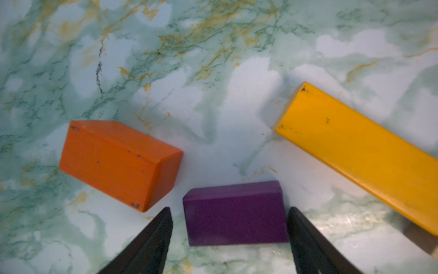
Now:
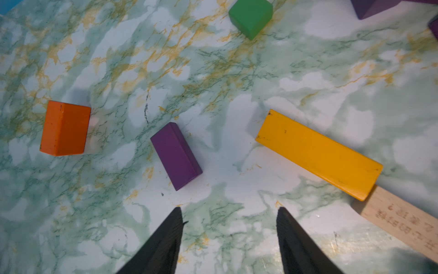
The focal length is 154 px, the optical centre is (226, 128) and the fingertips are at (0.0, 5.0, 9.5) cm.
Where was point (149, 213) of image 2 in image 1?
[104, 227]
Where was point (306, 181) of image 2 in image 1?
[342, 196]
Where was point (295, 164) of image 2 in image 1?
[334, 171]
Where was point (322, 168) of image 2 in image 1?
[379, 182]
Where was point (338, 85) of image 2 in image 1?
[409, 53]
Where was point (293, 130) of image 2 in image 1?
[341, 120]
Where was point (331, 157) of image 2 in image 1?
[399, 166]
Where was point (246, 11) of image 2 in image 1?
out of view
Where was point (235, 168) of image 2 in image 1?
[236, 170]
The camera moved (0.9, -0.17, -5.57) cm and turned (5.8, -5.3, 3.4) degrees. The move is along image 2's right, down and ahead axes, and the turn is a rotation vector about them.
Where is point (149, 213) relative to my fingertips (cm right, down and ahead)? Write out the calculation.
Same point in image 1: (104, 227)
Lens distortion: small
Corrected for the turn = (104, 227) rotated by (-5.8, 5.3, -3.4) degrees = (124, 250)
Parallax in y = 250 - 213 = 37 px
Pixels from centre = 250 - 128 = 122 px
Depth = (focal length * move down - pixels from centre * move ahead) / parallax = (154 * (-0.17) - 122 * (-5.57)) / 37 = (-26.18 - (-679.54)) / 37 = 653.36 / 37 = 17.7 cm
Right of the camera ≈ -9.0 cm
Down from the camera ≈ 9.2 cm
Offset = (right, down, depth) - fingertips = (-9.0, 9.2, 17.7) - (0.0, 5.0, 9.5) = (-9.0, 4.2, 8.2) cm
Between the fingers? no
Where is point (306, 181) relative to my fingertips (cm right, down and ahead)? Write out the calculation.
Same point in image 1: (342, 196)
Lens distortion: small
Corrected for the turn = (342, 196) rotated by (-5.8, 5.3, -3.4) degrees = (378, 214)
Parallax in x = 378 - 306 = 72 px
Pixels from centre = 378 - 226 = 152 px
Depth = (focal length * move right - pixels from centre * move ahead) / parallax = (154 * 0.9 - 152 * (-5.57)) / 72 = (138.6 - (-846.64)) / 72 = 985.24 / 72 = 13.7 cm
Right of the camera ≈ 7.1 cm
Down from the camera ≈ 4.5 cm
Offset = (right, down, depth) - fingertips = (7.1, 4.5, 13.7) - (0.0, 5.0, 9.5) = (7.1, -0.5, 4.2) cm
Between the fingers? no
